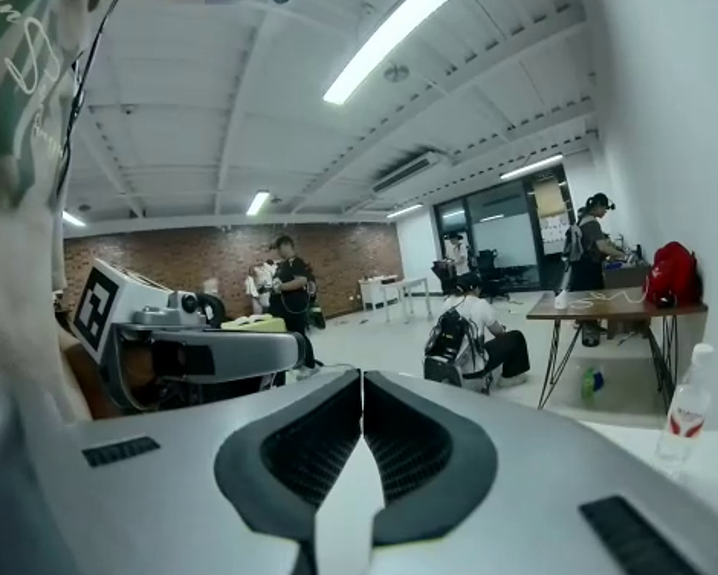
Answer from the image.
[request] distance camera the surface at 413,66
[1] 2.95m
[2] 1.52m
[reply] 2
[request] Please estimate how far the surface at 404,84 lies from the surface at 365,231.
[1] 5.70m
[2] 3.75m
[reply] 2
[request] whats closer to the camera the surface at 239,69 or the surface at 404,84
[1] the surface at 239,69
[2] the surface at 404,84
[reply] 1
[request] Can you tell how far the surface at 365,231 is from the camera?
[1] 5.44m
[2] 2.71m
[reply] 1
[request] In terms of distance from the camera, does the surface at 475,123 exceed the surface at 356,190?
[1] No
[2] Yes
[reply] 1
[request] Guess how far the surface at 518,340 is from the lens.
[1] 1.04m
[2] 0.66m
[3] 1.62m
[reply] 3
